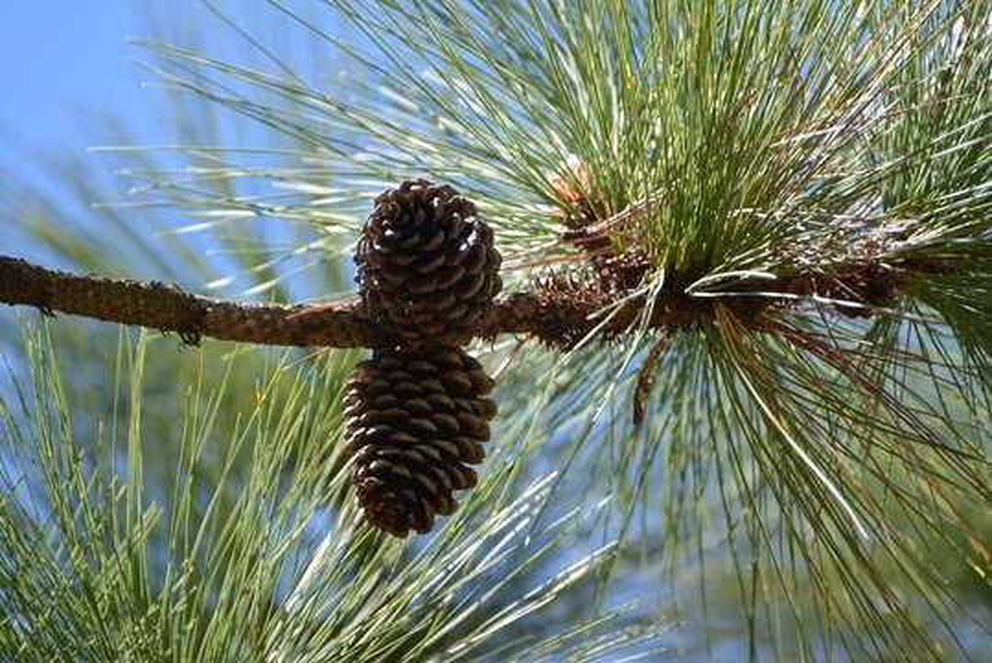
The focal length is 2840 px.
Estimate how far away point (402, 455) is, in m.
1.33
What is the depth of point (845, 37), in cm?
134.9
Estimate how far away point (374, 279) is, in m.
1.33
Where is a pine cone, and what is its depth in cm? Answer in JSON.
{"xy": [415, 433], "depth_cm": 133.5}
